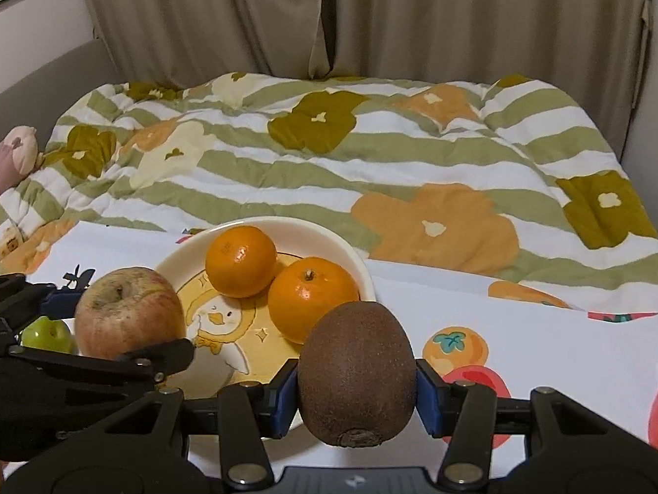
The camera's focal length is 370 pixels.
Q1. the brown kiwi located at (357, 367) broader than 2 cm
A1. Yep.

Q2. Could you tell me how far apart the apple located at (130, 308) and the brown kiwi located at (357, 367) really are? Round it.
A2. Approximately 13 cm.

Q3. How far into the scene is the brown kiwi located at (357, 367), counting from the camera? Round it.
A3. Approximately 12 cm.

